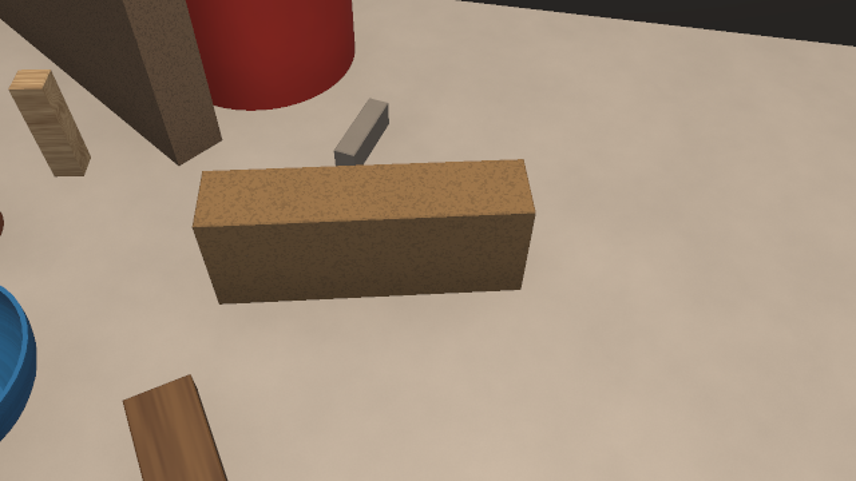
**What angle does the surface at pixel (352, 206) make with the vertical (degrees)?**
90

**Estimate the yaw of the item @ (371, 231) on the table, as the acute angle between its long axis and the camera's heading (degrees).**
85

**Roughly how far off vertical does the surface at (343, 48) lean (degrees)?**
0

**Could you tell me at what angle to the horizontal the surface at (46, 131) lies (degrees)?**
90

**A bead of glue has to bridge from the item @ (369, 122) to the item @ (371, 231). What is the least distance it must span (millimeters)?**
56

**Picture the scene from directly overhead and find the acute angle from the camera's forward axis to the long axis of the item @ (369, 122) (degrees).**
19

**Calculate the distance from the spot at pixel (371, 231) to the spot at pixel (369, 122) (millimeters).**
131

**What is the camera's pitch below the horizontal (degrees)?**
50

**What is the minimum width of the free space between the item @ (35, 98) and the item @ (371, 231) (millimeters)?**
117

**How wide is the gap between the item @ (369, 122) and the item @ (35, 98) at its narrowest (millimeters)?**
160

